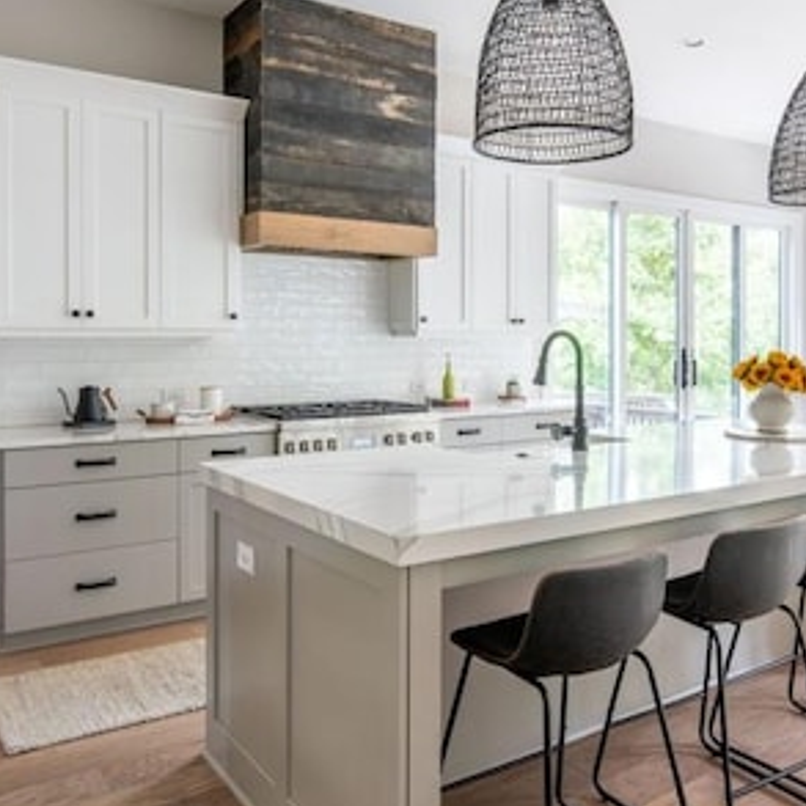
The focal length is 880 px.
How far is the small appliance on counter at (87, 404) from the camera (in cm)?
407.4
